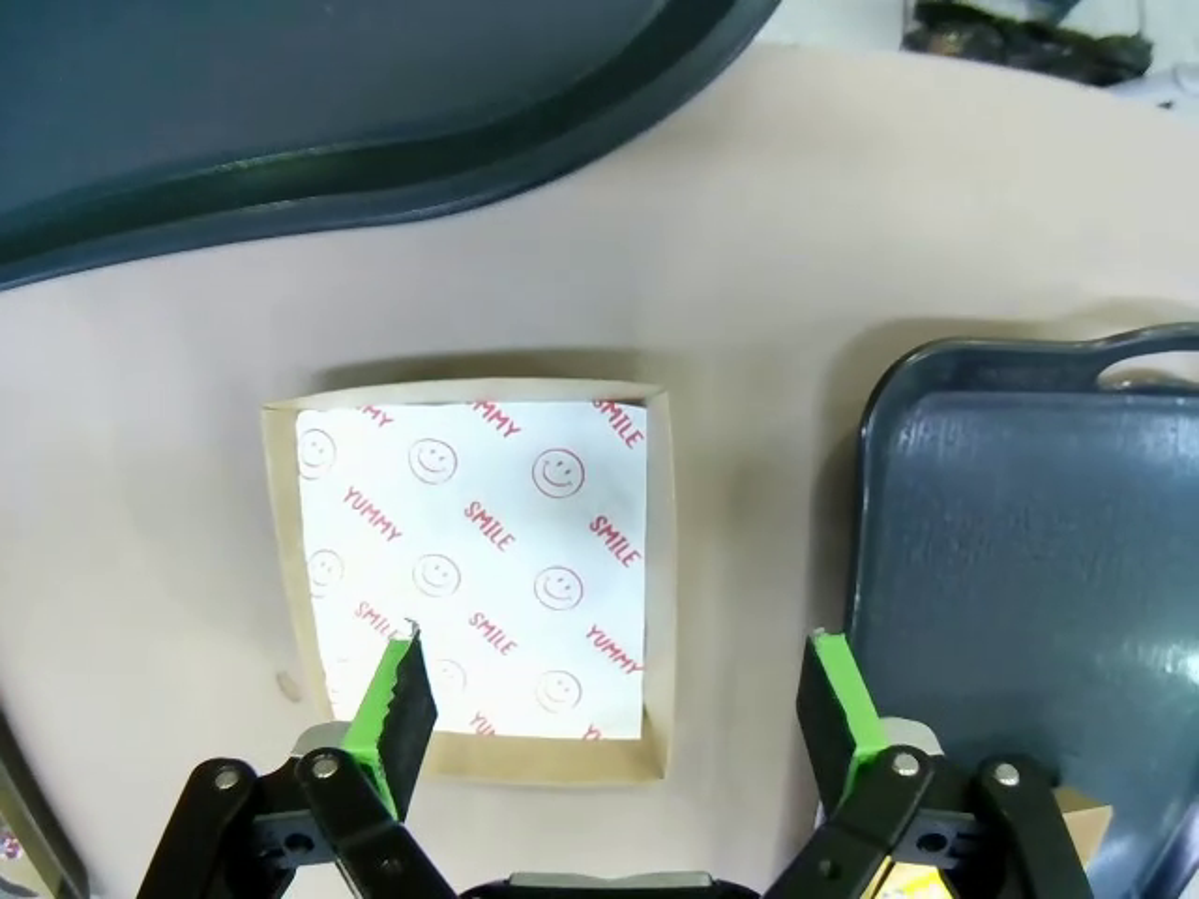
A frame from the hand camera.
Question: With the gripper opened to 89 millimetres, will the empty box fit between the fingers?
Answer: no

